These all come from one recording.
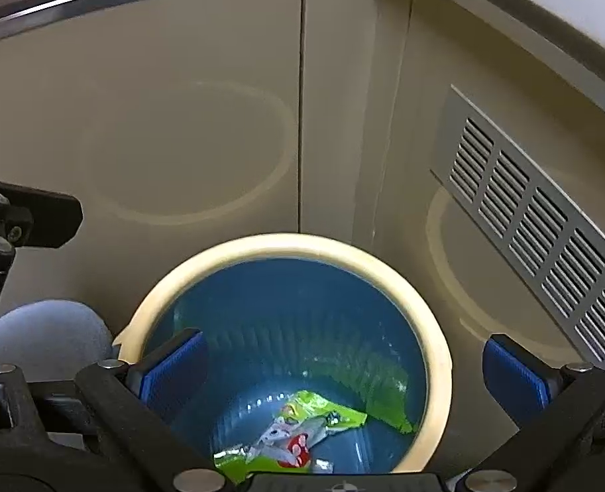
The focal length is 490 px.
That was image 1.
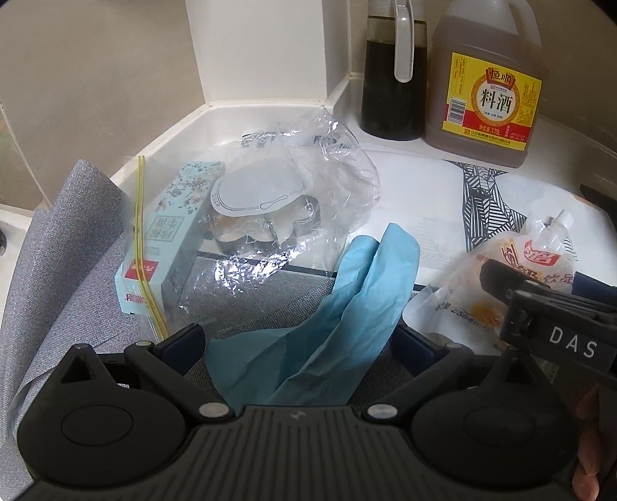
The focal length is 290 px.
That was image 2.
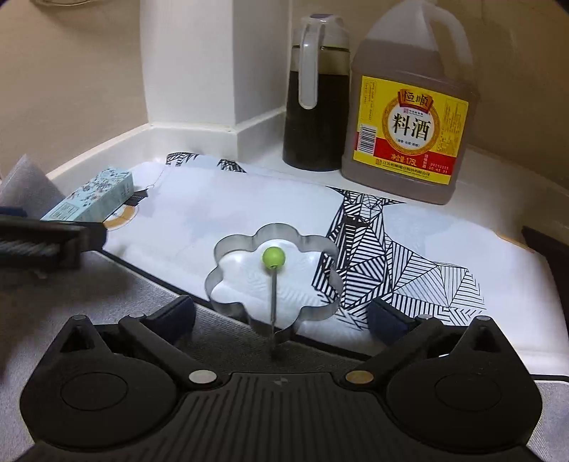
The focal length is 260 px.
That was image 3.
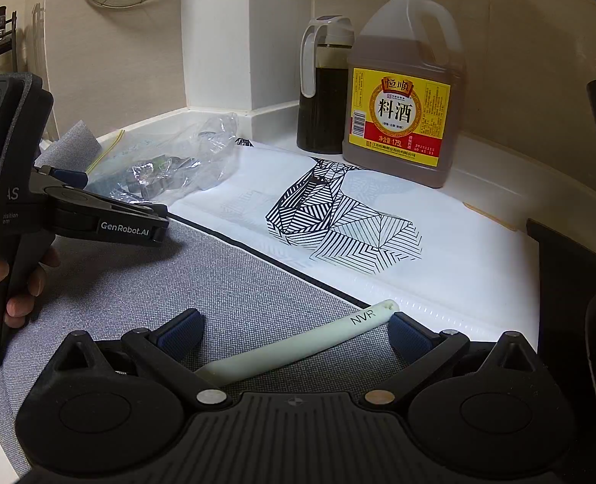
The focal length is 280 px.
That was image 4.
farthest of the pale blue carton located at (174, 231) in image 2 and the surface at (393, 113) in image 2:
The surface at (393, 113) in image 2
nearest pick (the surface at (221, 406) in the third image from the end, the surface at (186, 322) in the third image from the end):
The surface at (221, 406) in the third image from the end
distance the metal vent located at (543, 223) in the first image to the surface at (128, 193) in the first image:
33.0 centimetres
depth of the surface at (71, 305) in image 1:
44.0 centimetres
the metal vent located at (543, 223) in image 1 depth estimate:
28.6 centimetres
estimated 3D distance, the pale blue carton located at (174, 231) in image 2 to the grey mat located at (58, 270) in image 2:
9.3 centimetres
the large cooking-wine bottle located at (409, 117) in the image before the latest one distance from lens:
22.2 centimetres
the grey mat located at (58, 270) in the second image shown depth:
14.7 centimetres
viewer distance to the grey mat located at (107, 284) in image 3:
15.8 centimetres
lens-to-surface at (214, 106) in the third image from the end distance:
29.6 centimetres
